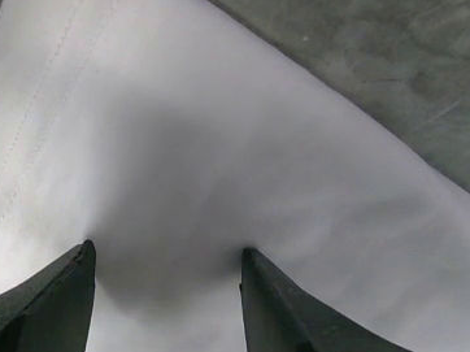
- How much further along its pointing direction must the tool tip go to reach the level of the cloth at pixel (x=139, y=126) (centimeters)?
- Approximately 1.8 cm.
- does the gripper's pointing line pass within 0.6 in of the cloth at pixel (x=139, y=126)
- no
